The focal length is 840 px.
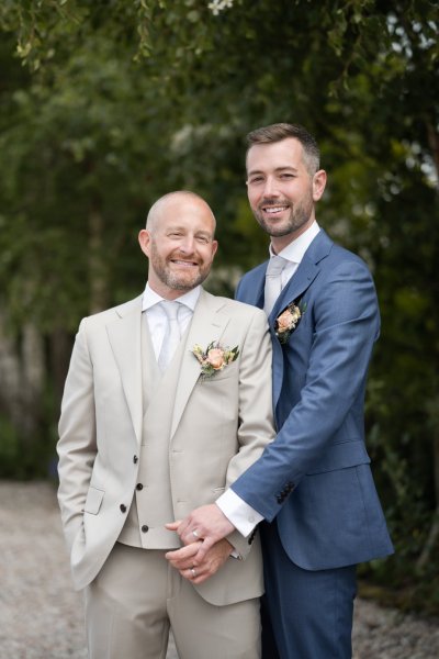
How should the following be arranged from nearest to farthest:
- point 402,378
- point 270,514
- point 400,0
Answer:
1. point 270,514
2. point 400,0
3. point 402,378

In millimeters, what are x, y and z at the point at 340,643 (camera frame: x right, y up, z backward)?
(406, -1048, -2795)

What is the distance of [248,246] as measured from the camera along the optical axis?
9953 mm

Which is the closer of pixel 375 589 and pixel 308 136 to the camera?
pixel 308 136

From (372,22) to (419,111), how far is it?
1.57 meters

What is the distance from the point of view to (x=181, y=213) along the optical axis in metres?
2.78

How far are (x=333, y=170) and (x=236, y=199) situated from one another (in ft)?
3.39

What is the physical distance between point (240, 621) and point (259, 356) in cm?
87

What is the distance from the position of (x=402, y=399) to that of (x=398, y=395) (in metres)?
0.05

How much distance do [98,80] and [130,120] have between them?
0.62m

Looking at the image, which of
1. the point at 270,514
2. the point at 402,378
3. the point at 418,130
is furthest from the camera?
the point at 402,378

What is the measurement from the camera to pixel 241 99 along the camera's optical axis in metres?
6.21

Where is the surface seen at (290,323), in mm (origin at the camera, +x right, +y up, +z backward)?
(237, 20, -2801)

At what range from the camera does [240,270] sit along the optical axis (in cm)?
991

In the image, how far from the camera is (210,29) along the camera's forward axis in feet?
13.6

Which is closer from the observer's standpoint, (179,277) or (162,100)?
(179,277)

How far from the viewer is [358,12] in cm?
334

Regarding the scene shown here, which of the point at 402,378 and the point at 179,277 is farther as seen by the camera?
the point at 402,378

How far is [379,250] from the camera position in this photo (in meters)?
6.21

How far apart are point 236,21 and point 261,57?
1.76 ft

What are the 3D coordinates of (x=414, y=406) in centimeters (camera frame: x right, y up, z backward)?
(142, -56, -607)

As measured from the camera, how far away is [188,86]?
18.7ft

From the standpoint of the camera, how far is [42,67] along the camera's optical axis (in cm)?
468
